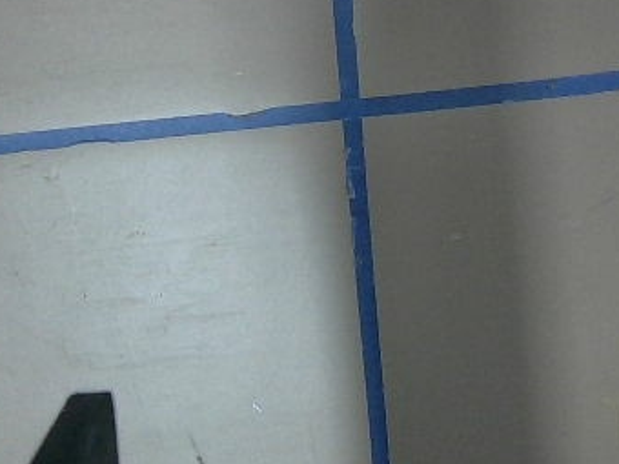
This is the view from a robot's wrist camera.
So how far away from us is the spot at [368, 202] in this picture (inches)? Format: JSON -> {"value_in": 17.4}
Could you estimate how far the spot at [126, 210] is from the camera (inches)? Format: JSON -> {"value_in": 17.4}
Need depth of the spot at [57, 368] from the camera. Answer in inches. Format: JSON -> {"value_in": 18.4}
Could you estimate how far the spot at [121, 324] is from the camera (inches)? Format: JSON -> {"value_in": 18.1}
Find the distance between the spot at [527, 97] and the camera. Answer in inches. Format: JSON -> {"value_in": 16.7}
What is the distance between the spot at [527, 97] and the spot at [121, 324], measured point to point (inches)? Format: JSON -> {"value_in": 9.6}
